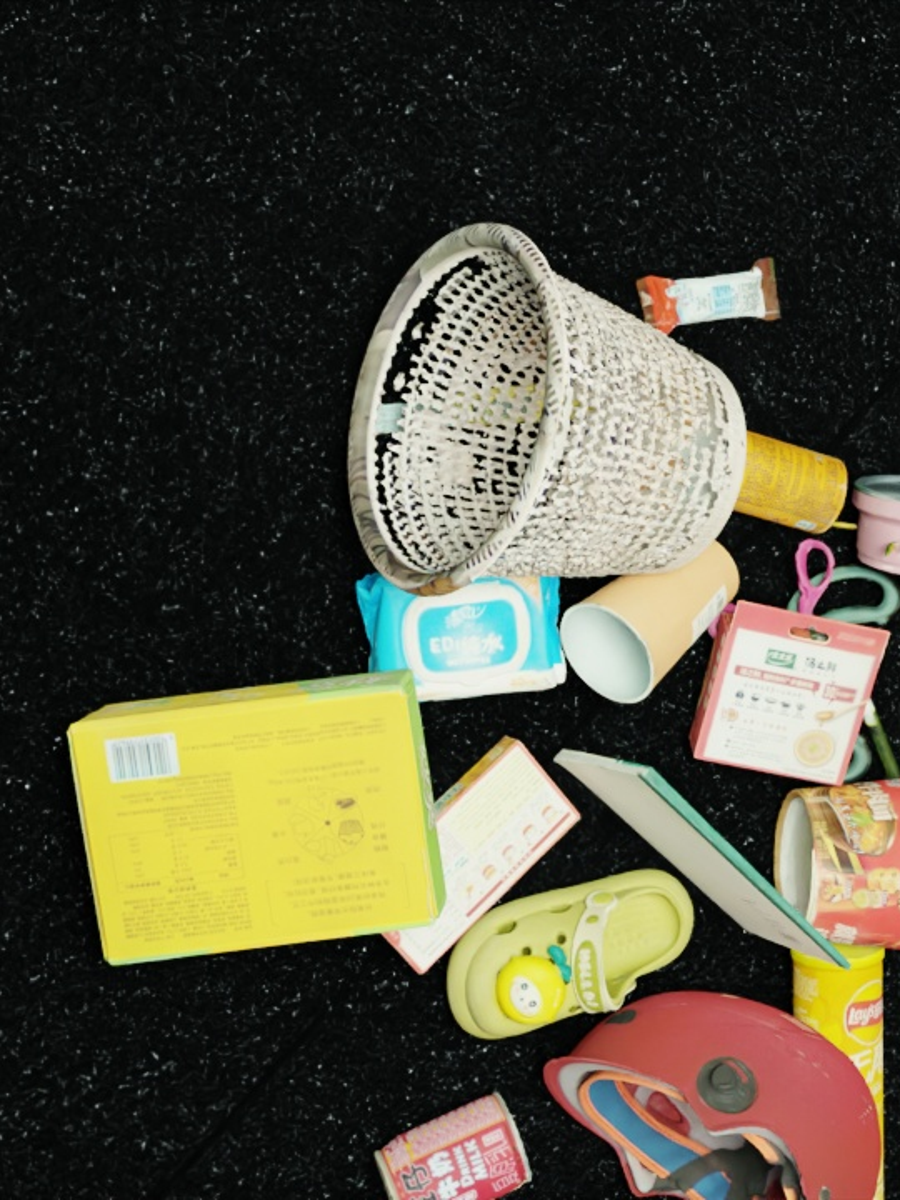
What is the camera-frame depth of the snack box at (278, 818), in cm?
96.8
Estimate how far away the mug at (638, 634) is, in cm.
106.3
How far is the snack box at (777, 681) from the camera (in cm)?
110.4
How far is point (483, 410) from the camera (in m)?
1.053
